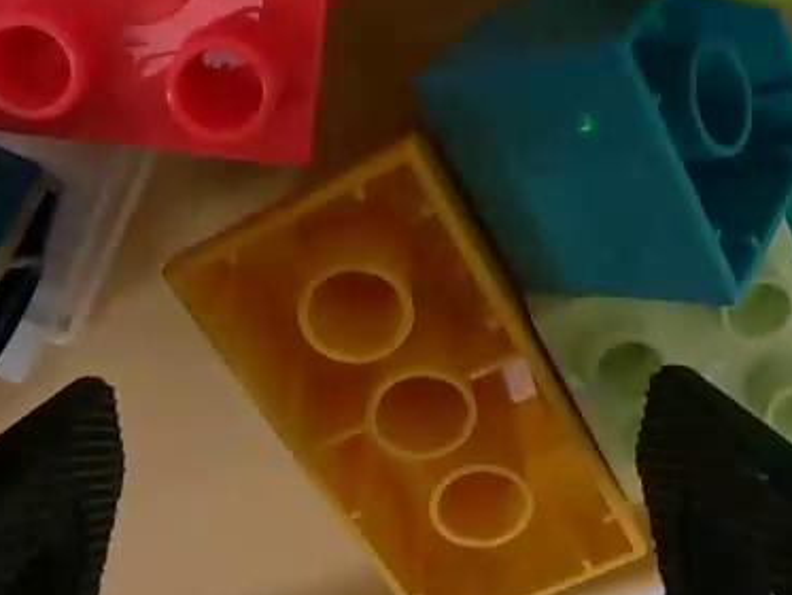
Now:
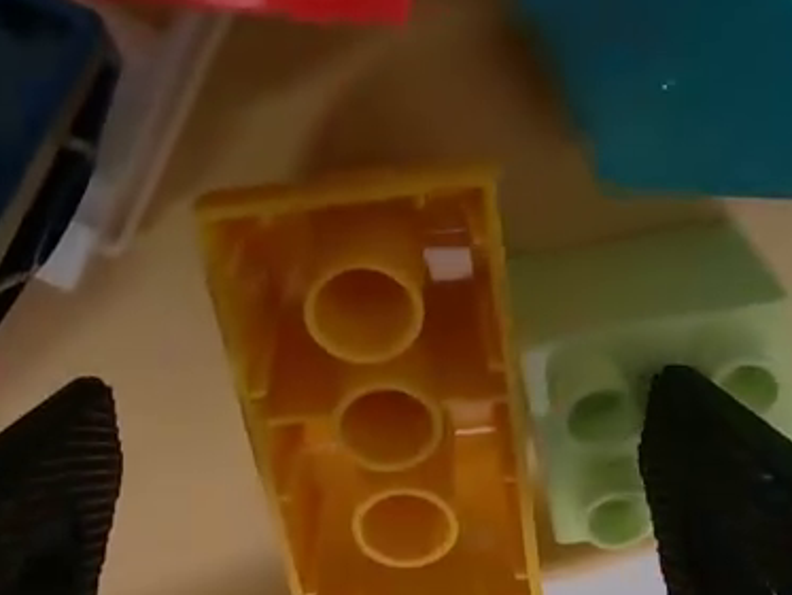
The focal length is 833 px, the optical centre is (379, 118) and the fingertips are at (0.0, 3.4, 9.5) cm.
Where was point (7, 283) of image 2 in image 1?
out of view
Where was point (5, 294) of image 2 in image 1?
out of view
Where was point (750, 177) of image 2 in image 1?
[634, 279]
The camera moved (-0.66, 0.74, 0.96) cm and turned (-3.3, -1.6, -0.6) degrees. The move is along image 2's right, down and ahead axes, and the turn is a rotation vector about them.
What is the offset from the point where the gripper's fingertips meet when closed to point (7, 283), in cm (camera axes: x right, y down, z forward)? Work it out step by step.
In image 1: out of view, so can't triangulate
Depth: about 7.5 cm
Right of the camera = (x - centre x) * depth / focal length = (7 - 379) * 7.5 / 833 = -3.3 cm
Down from the camera = (y - centre y) * depth / focal length = (283 - 118) * 7.5 / 833 = 1.5 cm
Offset = (right, down, depth) - fingertips = (-3.3, 1.5, 7.5) - (0.0, 3.4, 9.5) = (-3.3, -1.9, -2.0) cm
Between the fingers? no
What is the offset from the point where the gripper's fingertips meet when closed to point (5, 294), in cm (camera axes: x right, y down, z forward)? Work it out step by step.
In image 1: out of view, so can't triangulate
Depth: about 7.7 cm
Right of the camera = (x - centre x) * depth / focal length = (5 - 379) * 7.7 / 833 = -3.5 cm
Down from the camera = (y - centre y) * depth / focal length = (294 - 118) * 7.7 / 833 = 1.6 cm
Offset = (right, down, depth) - fingertips = (-3.5, 1.6, 7.7) - (0.0, 3.4, 9.5) = (-3.5, -1.8, -1.8) cm
Between the fingers? no
